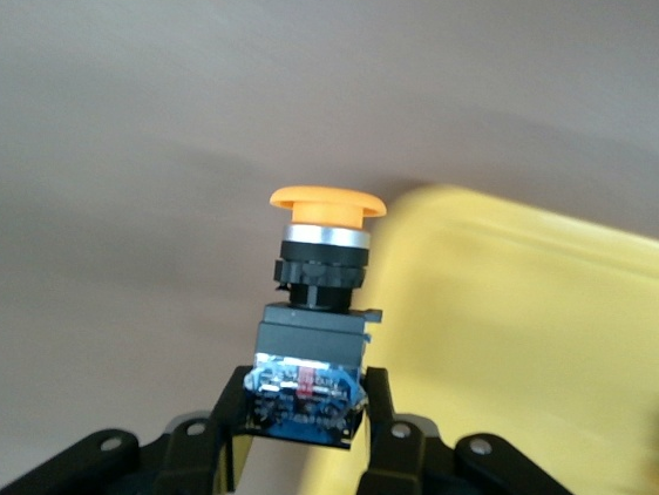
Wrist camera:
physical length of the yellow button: 4 centimetres
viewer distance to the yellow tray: 26 centimetres
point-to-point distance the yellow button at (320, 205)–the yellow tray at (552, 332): 19 centimetres
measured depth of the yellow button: 14 centimetres
